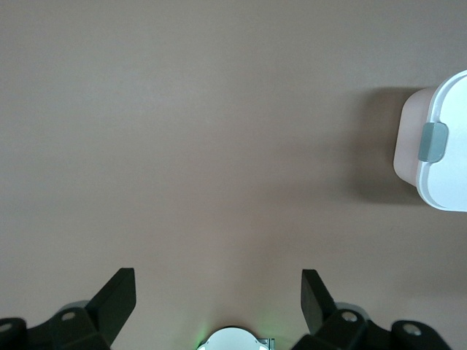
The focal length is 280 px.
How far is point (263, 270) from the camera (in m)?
0.696
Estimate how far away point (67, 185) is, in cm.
65.4
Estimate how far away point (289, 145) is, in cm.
62.6
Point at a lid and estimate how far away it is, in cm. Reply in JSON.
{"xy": [441, 175], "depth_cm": 47.9}
